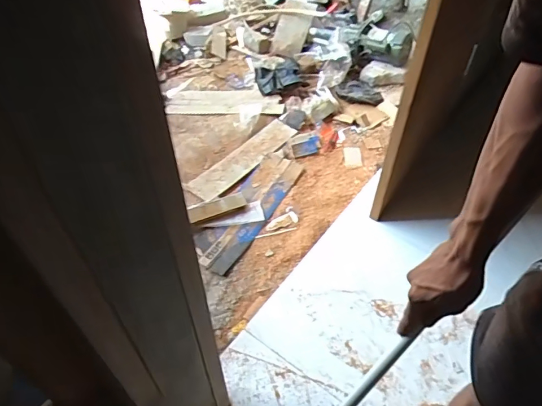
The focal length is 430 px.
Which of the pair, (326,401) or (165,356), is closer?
(165,356)

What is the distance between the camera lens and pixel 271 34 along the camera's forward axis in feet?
7.568

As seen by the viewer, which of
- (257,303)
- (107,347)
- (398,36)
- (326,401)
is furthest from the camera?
(398,36)

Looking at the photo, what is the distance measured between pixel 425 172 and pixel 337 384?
816 millimetres

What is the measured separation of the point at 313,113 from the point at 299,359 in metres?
1.095

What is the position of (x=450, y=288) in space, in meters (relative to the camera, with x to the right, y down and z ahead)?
(0.214, 0.102, 0.515)

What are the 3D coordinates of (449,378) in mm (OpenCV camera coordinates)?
(488, 481, 1184)

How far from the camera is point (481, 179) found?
0.472 meters

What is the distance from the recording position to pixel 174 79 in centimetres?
218.1

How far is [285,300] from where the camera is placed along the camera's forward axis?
1.334 metres

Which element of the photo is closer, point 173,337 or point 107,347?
point 107,347

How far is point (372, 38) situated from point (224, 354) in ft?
5.065

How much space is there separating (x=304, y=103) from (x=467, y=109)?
67.4 cm

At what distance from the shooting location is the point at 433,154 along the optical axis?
1551 millimetres

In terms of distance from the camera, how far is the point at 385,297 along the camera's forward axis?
1341 millimetres

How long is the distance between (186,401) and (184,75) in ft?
5.698

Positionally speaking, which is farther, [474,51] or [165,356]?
[474,51]

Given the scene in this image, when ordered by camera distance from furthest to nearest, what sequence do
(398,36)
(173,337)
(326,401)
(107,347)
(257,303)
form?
1. (398,36)
2. (257,303)
3. (326,401)
4. (173,337)
5. (107,347)

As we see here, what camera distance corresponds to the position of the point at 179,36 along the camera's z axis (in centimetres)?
230.5

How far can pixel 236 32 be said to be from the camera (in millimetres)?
2384

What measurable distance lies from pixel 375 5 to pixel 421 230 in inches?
55.40

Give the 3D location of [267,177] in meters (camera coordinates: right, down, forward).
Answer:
(-0.015, -0.102, 1.718)

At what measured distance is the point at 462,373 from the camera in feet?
3.897
